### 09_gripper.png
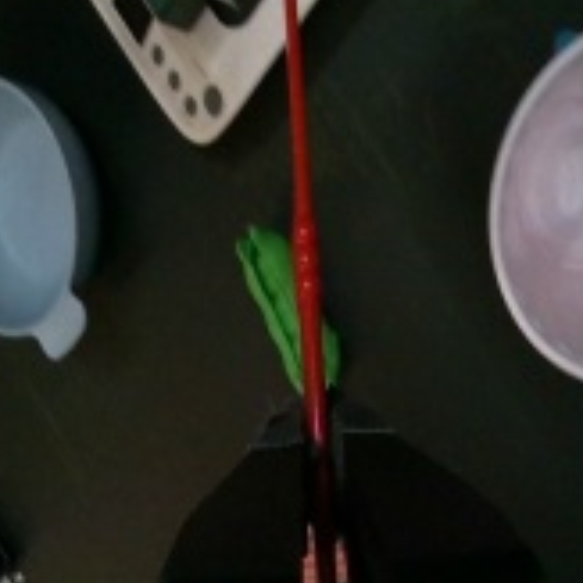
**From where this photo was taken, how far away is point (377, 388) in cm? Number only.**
34.8

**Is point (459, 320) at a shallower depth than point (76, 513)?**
yep

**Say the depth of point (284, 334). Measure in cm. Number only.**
33.7

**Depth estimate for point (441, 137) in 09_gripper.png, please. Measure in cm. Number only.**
32.0

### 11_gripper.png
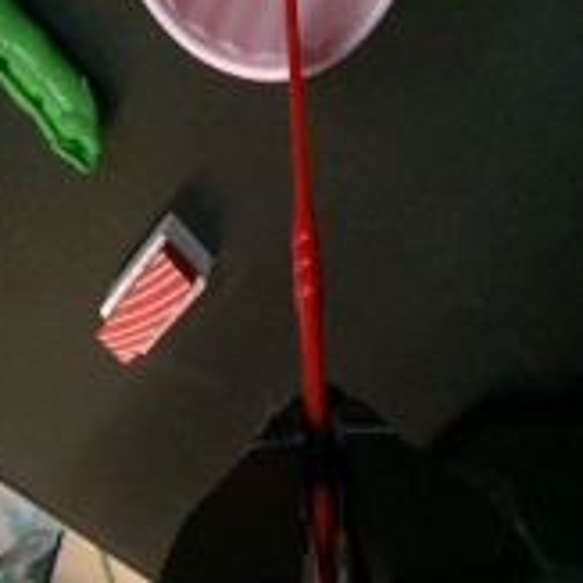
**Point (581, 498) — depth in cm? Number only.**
38.2

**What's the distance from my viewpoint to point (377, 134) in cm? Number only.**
30.9

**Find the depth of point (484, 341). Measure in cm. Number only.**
35.8

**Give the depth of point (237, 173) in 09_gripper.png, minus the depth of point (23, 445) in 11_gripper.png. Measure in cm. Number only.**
-11.2

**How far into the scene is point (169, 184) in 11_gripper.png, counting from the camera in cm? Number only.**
34.0

